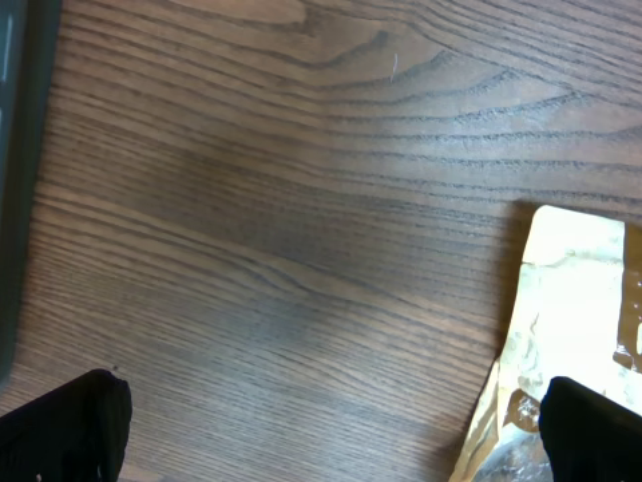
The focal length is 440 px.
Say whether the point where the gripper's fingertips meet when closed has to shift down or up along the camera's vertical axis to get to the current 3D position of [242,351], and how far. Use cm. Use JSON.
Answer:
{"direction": "down", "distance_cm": 3.0}

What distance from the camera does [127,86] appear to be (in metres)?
0.222

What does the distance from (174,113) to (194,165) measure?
0.091ft

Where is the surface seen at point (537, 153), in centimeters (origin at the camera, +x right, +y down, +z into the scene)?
(10.7, -4.4, 21.3)

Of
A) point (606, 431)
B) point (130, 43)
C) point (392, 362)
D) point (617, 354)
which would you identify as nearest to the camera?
point (606, 431)

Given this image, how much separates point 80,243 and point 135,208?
0.039m

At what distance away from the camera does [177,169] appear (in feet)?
0.754

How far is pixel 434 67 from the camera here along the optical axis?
20.8cm

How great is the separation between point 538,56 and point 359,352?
0.176 metres

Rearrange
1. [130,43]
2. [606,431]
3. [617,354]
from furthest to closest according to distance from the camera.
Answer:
[130,43] > [617,354] > [606,431]

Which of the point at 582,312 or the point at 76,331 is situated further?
the point at 76,331

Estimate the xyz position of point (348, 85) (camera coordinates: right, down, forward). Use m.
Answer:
(0.014, -0.076, 0.213)

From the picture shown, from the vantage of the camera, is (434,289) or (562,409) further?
(434,289)

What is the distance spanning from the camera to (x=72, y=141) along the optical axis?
0.231 meters

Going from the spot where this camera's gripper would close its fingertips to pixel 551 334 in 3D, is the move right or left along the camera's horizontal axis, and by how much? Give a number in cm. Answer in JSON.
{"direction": "right", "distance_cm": 10.6}

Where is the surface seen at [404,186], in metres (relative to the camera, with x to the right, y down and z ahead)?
(0.043, -0.028, 0.222)

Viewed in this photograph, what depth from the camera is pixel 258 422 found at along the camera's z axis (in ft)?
0.857

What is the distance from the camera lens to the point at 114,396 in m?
0.094

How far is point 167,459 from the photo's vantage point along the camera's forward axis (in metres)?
0.274

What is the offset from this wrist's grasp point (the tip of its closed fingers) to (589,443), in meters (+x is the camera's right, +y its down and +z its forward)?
(0.048, 0.003, -0.017)

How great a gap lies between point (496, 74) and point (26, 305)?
0.944 ft

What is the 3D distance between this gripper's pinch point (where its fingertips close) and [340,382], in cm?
16.3

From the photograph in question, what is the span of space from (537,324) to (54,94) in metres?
0.267

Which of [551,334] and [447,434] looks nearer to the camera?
[551,334]

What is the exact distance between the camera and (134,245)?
242mm

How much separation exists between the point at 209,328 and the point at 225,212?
0.069 metres

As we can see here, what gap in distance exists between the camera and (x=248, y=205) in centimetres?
23.1
